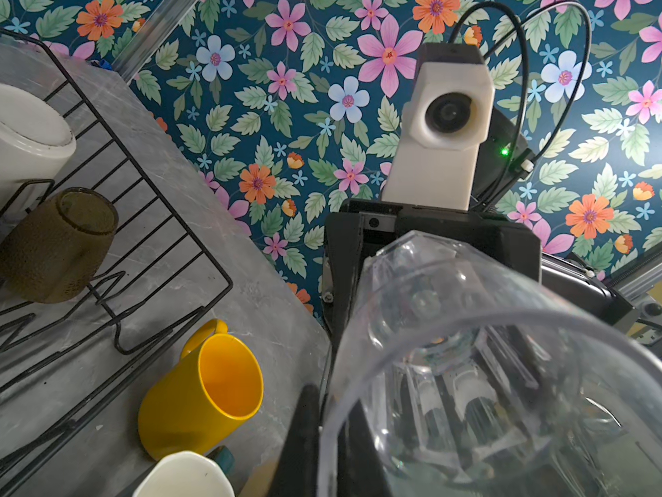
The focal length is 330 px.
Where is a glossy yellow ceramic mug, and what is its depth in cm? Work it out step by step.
Position in the image: (206, 397)
Edge pixels: (170, 371), (229, 434)
Size in pixels = √((229 - 170)² + (434 - 371)²) = 86 px
Actual size ≈ 7.7 cm
Depth = focal length · actual size / size in pixels = 330 · 7.7 / 86 = 29.5 cm
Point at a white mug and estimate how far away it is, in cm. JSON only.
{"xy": [0, 141], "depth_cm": 26.9}
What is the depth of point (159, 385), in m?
0.325
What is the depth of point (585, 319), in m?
0.071
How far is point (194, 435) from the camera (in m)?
0.295
